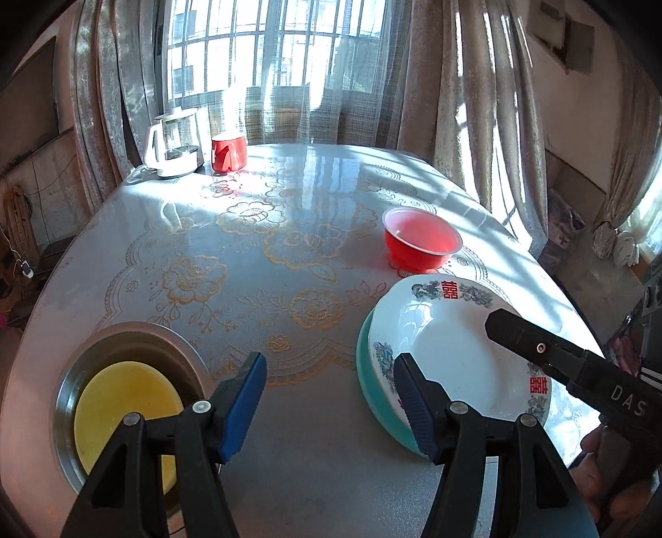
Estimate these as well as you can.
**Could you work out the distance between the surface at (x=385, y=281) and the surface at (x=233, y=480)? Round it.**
27 centimeters

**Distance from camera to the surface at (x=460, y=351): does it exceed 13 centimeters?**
yep

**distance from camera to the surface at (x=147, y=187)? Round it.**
47 centimeters

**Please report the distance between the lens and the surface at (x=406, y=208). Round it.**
35 centimeters

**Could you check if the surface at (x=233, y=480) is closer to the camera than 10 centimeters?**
nope

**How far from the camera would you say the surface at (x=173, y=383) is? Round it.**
17 centimeters

